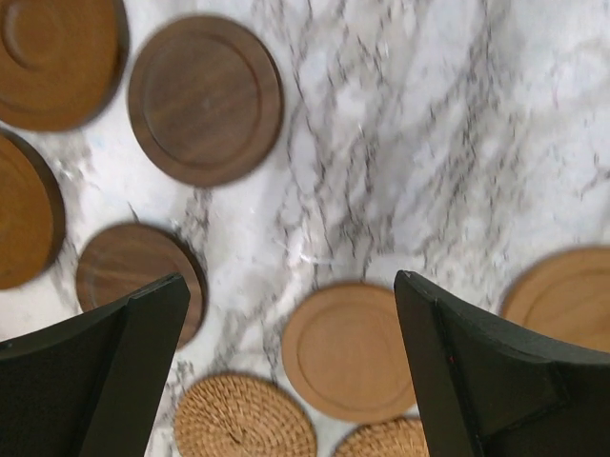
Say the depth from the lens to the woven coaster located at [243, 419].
242 millimetres
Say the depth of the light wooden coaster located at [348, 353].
219 millimetres
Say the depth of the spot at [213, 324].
237 millimetres
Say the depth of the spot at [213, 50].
194 millimetres
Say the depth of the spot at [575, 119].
178 millimetres
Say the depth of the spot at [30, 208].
231 millimetres
